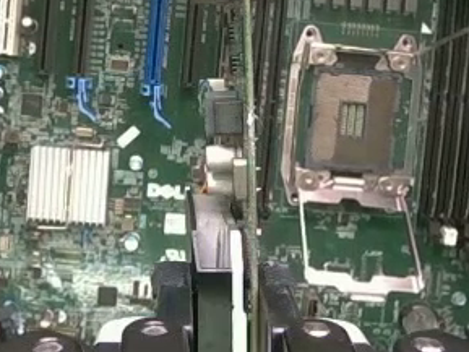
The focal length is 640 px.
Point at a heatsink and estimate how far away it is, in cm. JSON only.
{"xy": [68, 177], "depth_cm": 35.8}
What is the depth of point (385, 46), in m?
0.365
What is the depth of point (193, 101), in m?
0.363
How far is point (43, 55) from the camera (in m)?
0.355
